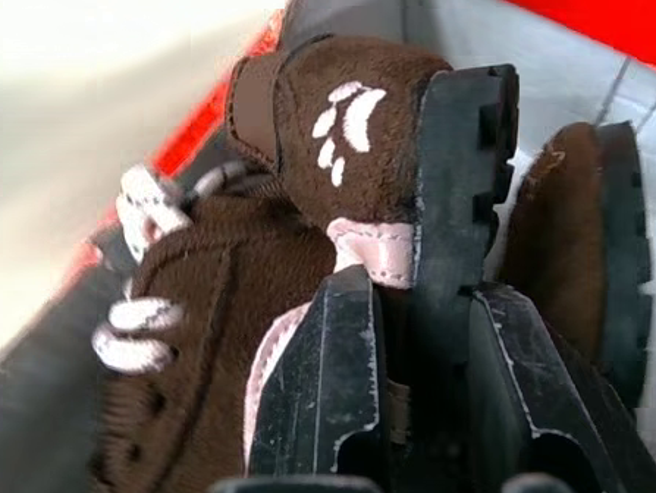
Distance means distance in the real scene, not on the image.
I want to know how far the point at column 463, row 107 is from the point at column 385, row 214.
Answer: 2.2 cm
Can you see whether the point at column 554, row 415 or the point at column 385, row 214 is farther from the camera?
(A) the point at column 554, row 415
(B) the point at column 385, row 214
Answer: (B) the point at column 385, row 214
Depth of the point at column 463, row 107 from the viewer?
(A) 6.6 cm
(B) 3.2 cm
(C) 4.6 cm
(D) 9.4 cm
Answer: (D) 9.4 cm
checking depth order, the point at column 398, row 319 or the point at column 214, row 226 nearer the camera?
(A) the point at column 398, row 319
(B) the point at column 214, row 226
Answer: (A) the point at column 398, row 319
